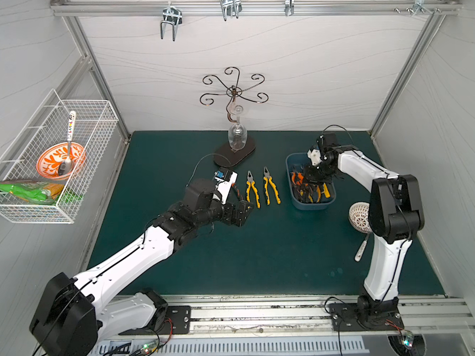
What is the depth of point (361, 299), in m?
0.678
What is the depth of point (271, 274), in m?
0.842
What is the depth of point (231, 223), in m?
0.704
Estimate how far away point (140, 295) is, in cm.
65.1
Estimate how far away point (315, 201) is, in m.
0.992
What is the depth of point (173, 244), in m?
0.553
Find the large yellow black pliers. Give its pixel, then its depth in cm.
(267, 178), 106.2 cm
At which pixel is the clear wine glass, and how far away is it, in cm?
(237, 135), 99.4 cm
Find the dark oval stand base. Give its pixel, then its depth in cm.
(223, 156), 112.6 cm
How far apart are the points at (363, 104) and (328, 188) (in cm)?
44.2
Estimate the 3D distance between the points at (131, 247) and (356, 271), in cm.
70.7
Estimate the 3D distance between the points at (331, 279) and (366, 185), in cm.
38.5
